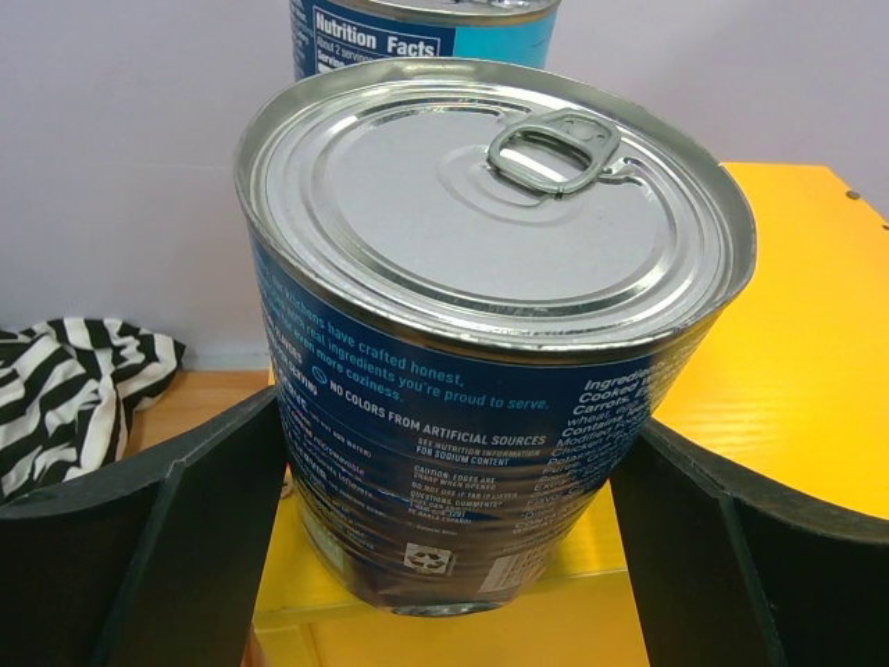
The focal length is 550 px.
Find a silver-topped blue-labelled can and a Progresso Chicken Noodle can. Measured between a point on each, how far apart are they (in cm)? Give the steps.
Silver-topped blue-labelled can: at (338, 34), depth ~ 14.6 cm
Progresso Chicken Noodle can: at (497, 253), depth ~ 7.5 cm
Gap across the image ~ 8.0 cm
Depth gap = 14.6 - 7.5 = 7.1 cm
Total distance = sqrt(gap across the image**2 + depth gap**2) = sqrt(8.0**2 + 7.1**2) = 10.7 cm
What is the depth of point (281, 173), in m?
0.079
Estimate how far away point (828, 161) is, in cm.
55.6
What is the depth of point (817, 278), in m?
0.271
